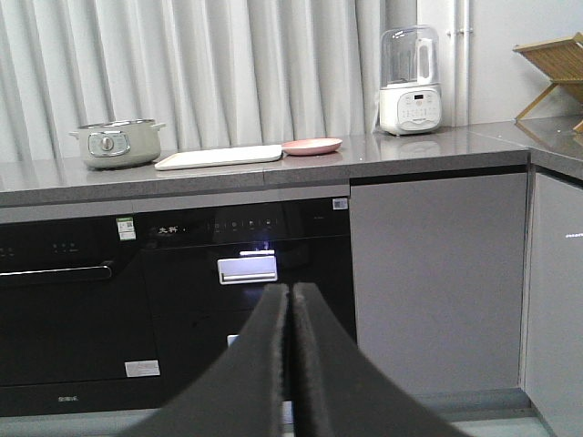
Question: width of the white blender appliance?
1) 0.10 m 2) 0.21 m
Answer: 2) 0.21 m

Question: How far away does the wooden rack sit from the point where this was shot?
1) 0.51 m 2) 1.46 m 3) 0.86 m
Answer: 2) 1.46 m

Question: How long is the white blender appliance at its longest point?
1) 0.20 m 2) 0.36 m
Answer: 2) 0.36 m

